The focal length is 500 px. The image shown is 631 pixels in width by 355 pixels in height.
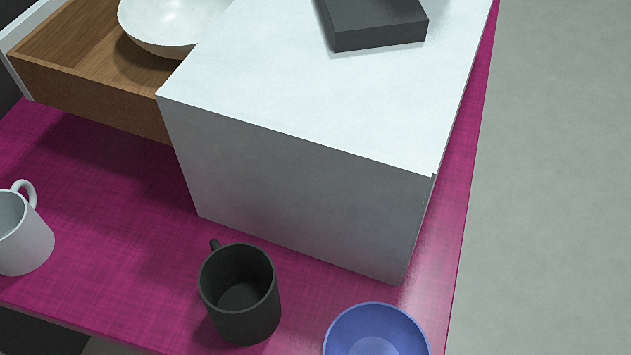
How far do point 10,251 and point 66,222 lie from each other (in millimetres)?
99

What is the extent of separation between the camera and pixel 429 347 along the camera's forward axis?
576 mm

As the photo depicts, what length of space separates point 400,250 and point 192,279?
0.927 feet

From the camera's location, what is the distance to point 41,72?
63.3cm

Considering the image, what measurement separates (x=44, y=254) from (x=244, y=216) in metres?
0.280

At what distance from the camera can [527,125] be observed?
5.617 feet

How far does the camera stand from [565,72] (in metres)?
1.868

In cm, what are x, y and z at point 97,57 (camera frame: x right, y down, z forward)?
(-32.5, -17.9, 75.1)

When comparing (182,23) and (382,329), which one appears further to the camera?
(182,23)

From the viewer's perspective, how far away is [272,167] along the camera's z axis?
1.845 ft

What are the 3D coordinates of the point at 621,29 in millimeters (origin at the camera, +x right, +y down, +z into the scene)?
(1227, -594, 2017)

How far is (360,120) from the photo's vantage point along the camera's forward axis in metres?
0.516

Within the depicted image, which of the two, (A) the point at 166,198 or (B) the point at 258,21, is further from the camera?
(A) the point at 166,198

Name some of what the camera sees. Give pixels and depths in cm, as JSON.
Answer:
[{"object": "bowl", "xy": [169, 23], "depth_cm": 78.9}, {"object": "mug", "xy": [239, 289], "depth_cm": 66.3}]

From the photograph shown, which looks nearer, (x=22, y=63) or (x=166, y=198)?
(x=22, y=63)

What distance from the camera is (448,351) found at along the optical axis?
4.131 feet

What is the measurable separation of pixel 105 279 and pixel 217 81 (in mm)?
325

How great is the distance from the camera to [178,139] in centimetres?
59.2
